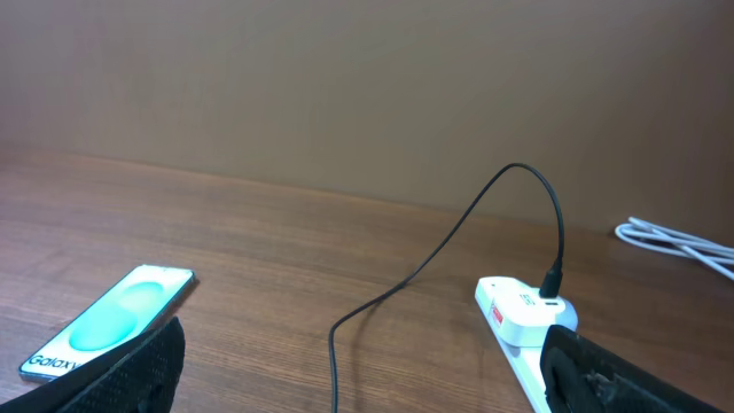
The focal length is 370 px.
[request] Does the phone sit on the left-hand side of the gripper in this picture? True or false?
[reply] True.
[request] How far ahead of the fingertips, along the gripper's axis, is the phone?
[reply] 19.5 cm.
